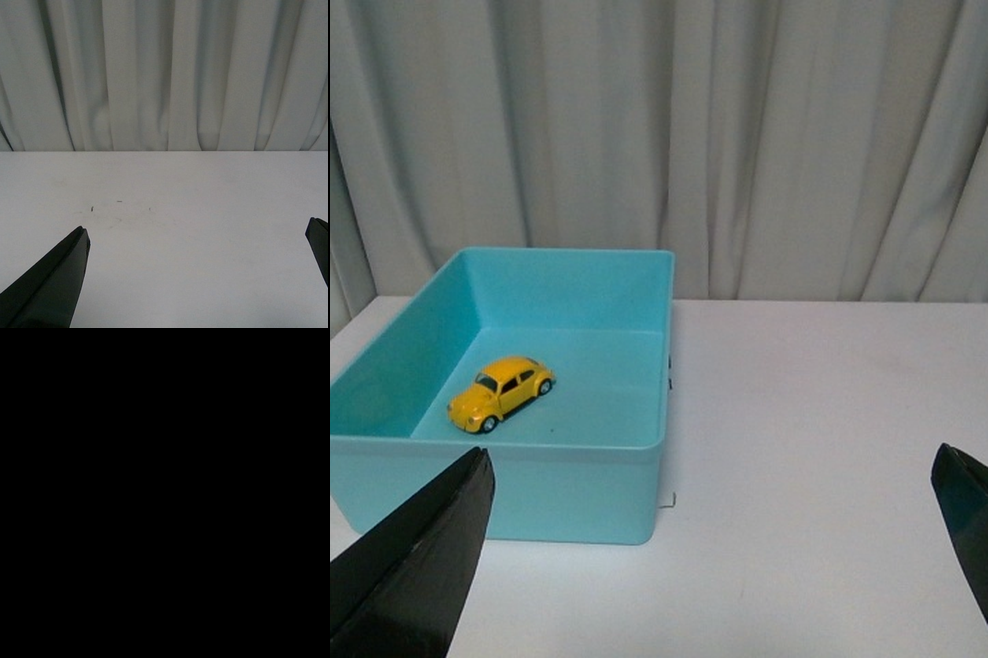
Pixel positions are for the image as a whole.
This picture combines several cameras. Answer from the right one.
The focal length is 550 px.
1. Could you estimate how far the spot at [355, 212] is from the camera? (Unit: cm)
63.1cm.
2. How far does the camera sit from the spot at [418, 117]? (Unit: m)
0.583m.
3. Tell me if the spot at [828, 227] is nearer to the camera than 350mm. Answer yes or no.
No.
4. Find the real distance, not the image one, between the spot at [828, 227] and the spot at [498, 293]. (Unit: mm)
382mm.
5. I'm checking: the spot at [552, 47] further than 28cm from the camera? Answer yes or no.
Yes.
